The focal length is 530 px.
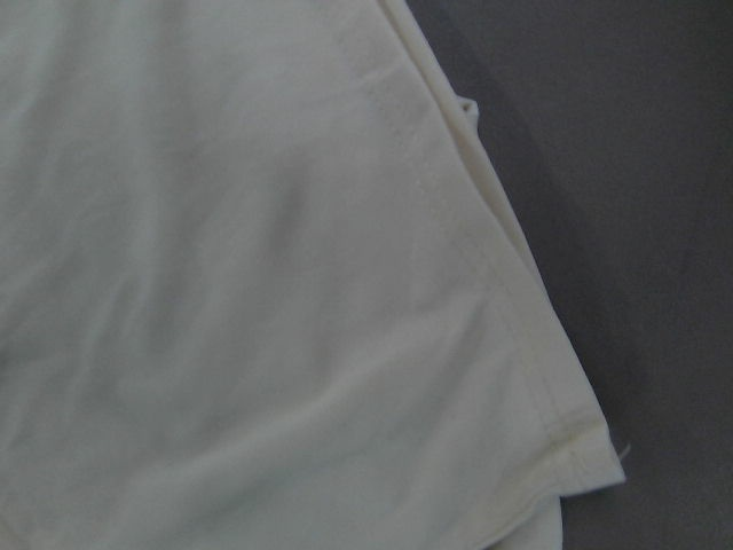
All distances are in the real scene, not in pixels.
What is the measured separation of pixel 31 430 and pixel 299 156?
14.5 centimetres

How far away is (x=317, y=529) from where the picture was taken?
18.8cm

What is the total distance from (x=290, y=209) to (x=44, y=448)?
0.131 m

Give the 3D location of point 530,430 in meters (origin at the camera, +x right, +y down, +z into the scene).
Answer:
(0.054, 0.052, 0.176)

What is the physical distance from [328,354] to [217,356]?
0.137 ft

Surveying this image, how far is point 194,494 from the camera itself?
0.194m

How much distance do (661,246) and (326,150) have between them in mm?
121

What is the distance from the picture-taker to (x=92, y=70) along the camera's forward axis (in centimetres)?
19.5

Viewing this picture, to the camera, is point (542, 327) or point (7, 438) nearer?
point (542, 327)

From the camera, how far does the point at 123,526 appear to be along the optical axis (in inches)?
7.75

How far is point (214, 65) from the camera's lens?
0.190 meters

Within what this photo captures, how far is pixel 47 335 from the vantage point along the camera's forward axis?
20.1cm

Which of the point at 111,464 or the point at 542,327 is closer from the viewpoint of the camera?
the point at 542,327

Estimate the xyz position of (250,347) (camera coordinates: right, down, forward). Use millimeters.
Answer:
(-43, 27, 193)

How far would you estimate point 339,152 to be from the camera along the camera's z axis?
188 millimetres

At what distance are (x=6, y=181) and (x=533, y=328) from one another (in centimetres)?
20.2

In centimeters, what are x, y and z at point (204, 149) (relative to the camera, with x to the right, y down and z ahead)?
(-5.9, -4.5, 19.2)

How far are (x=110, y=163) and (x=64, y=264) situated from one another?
4.2 centimetres

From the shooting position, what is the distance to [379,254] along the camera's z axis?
187 millimetres

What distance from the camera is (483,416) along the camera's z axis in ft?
0.590
